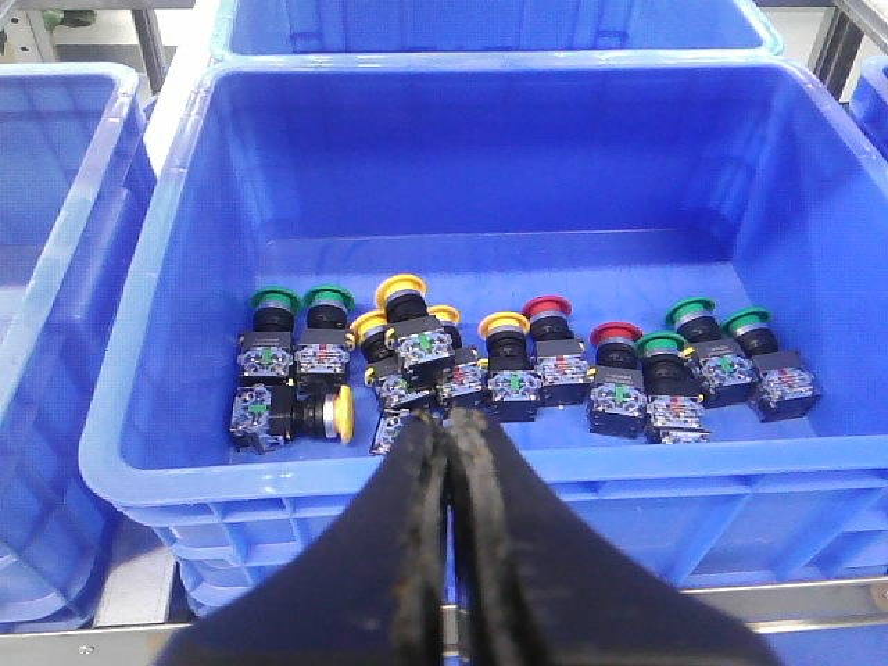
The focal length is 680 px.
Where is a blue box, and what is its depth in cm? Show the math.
Location: (251, 27)
Endpoints: (217, 29), (773, 29)
Size in pixels = 773 - 217 = 556 px
Real size ≈ 42.0 cm
Depth = focal length · real size / size in pixels = 680 · 42.0 / 556 = 51.4 cm
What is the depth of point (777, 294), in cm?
51.5
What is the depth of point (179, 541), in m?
0.32
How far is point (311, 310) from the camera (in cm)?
49.1
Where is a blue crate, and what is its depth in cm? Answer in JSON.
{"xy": [60, 236], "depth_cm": 35.4}
